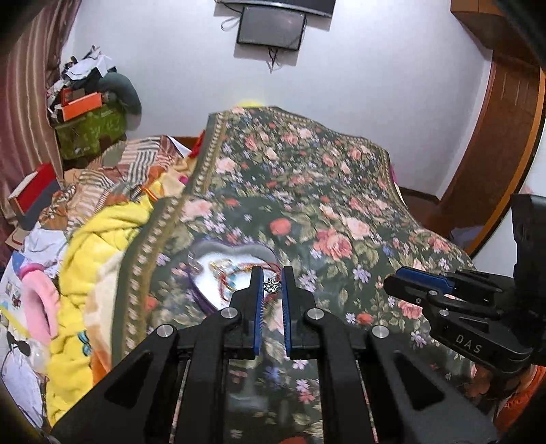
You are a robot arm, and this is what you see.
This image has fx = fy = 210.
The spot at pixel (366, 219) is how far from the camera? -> 37.9 cm or so.
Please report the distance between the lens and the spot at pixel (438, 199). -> Close to 187.3 cm.
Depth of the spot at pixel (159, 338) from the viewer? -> Somewhere near 5.6 cm.
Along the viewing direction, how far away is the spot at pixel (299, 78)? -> Close to 118.1 cm.
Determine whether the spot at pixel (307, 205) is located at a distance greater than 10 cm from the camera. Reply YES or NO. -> YES.
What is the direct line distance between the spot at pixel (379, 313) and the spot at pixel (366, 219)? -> About 19.3 cm.
